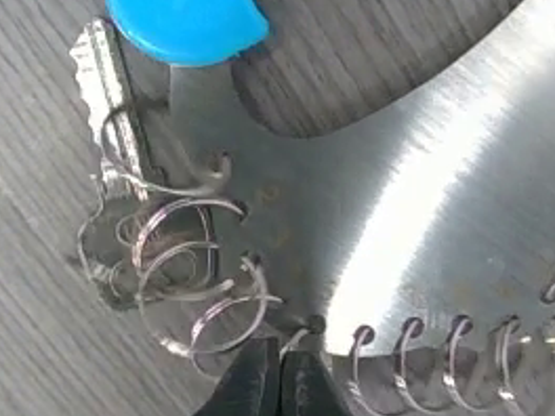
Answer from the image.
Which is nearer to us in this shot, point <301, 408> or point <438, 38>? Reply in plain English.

Looking at point <301, 408> and point <438, 38>, the camera sits closer to point <301, 408>.

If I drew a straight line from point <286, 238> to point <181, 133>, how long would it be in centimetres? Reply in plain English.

The distance from point <286, 238> to point <181, 133> is 2.8 cm.

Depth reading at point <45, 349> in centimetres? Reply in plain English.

Along the camera's viewing axis, point <45, 349> is 15.9 cm out.

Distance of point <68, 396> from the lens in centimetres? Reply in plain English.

The camera is separated from point <68, 396> by 16.2 cm.

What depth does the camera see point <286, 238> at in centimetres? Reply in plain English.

From where the picture was taken, point <286, 238> is about 15.8 cm away.

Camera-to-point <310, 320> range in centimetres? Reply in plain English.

The camera sees point <310, 320> at a depth of 16.2 cm.

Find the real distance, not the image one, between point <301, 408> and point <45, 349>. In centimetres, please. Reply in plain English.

In the real scene, point <301, 408> and point <45, 349> are separated by 7.2 cm, point to point.

